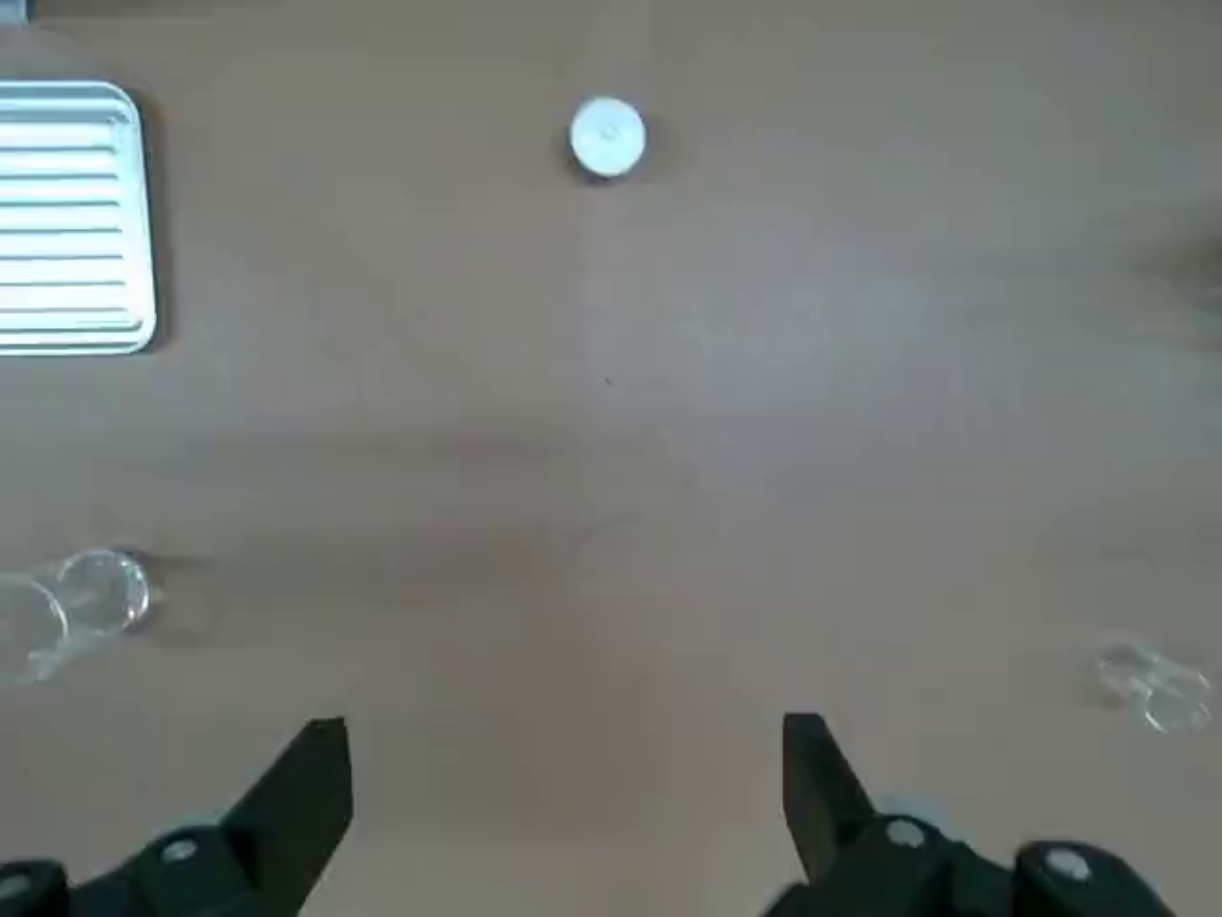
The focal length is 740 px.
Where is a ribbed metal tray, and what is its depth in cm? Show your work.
Position in the image: (79, 295)
Opposite edges: (78, 83), (78, 354)
Size in the image = 354 - 83 = 271 px
Actual size ≈ 19.9 cm
Distance = focal length * actual size / size in the image = 740 * 19.9 / 271 = 54.3 cm
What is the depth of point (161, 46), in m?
0.546
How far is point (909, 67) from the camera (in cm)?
54.5
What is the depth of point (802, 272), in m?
0.564
